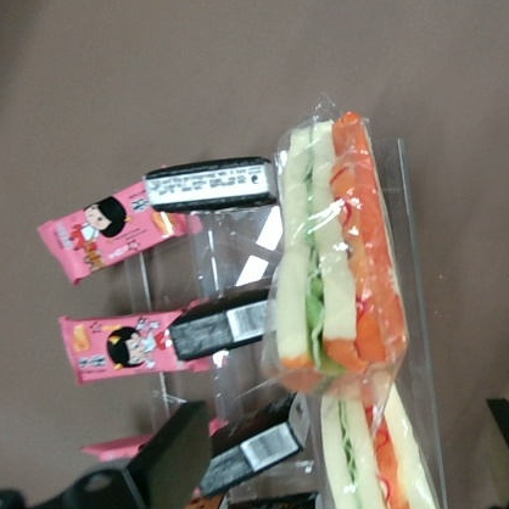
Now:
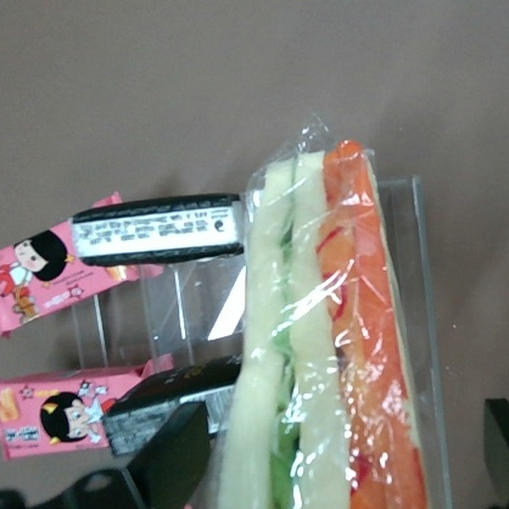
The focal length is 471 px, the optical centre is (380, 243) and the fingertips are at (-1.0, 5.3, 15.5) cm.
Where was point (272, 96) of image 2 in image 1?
[285, 86]
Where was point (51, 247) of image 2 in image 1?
[113, 210]
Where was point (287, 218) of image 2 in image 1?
[308, 164]
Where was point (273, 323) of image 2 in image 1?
[303, 225]
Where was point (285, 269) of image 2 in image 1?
[308, 195]
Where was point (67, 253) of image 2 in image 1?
[126, 214]
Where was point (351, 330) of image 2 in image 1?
[355, 229]
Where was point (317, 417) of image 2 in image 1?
[334, 275]
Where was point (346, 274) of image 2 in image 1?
[351, 195]
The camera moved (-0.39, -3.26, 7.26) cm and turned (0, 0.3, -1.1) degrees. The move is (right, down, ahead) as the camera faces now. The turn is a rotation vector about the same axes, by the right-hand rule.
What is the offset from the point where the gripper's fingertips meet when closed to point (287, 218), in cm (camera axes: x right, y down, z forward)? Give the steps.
Match in image 1: (308, 164)
Lens distortion: small
Corrected for the turn = (308, 164) rotated by (0, -0.3, 1.1) degrees = (307, 163)
Shift in y = 163 − 218 = -55 px
Pixels from centre = 163 − 243 = -80 px
Depth = (focal length × move down − pixels from centre × move ahead) ÷ shift = (471 × (-3.26) − (-80) × 7.26) ÷ (-55) = (-1535.46 − (-580.8)) ÷ (-55) = -954.66 ÷ (-55) = 17.4 cm
Right of the camera = (x − centre x) × depth ÷ focal length = (287 − 380) × 17.4 ÷ 471 = -3.4 cm
Down from the camera = (y − centre y) × depth ÷ focal length = (218 − 243) × 17.4 ÷ 471 = -0.9 cm
From the fingertips = (right, down, depth) − fingertips = (-3.4, -0.9, 17.4) − (-1.0, 5.3, 15.5) = (-2.4, -6.2, 1.9) cm
Would the fingertips close on that exact spot? no
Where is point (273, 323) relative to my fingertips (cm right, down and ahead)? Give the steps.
Match in image 1: (303, 225)
Lens distortion: small
Corrected for the turn = (303, 225) rotated by (0, -0.3, 1.1) degrees = (301, 223)
Shift in y = 223 − 323 = -100 px
Pixels from centre = 223 − 243 = -20 px
Depth = (focal length × move down − pixels from centre × move ahead) ÷ shift = (471 × (-3.26) − (-20) × 7.26) ÷ (-100) = (-1535.46 − (-145.2)) ÷ (-100) = -1390.26 ÷ (-100) = 13.9 cm
Right of the camera = (x − centre x) × depth ÷ focal length = (273 − 380) × 13.9 ÷ 471 = -3.2 cm
Down from the camera = (y − centre y) × depth ÷ focal length = (323 − 243) × 13.9 ÷ 471 = 2.4 cm
From the fingertips = (right, down, depth) − fingertips = (-3.2, 2.4, 13.9) − (-1.0, 5.3, 15.5) = (-2.2, -2.9, -1.6) cm
Would the fingertips close on that exact spot? no
